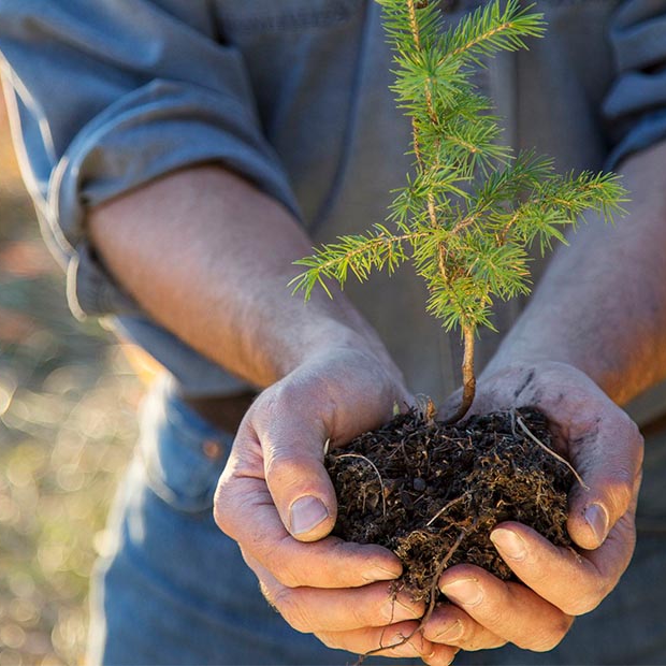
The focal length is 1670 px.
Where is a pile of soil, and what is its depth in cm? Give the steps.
Location: (450, 491)
Endpoints: (338, 503), (573, 475)
Apparent span = sqrt((573 - 338)^2 + (503 - 475)^2) = 237 px
Real span ≈ 11.8 cm
Depth = focal length * real span / apparent span = 1670 * 11.8 / 237 = 83.1 cm
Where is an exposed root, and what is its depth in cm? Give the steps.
Location: (549, 450)
Endpoints: (514, 417), (590, 489)
Apparent span = sqrt((590 - 514)^2 + (489 - 417)^2) = 105 px
Real span ≈ 5.3 cm
Depth = focal length * real span / apparent span = 1670 * 5.3 / 105 = 84.3 cm
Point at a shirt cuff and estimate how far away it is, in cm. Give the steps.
Location: (141, 161)
Endpoints: (55, 244), (237, 102)
Apparent span = sqrt((237 - 55)^2 + (244 - 102)^2) = 231 px
Real span ≈ 13.9 cm
Depth = focal length * real span / apparent span = 1670 * 13.9 / 231 = 100.5 cm
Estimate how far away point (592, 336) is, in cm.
93.6
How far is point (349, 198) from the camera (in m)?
1.068
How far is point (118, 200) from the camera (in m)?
1.022
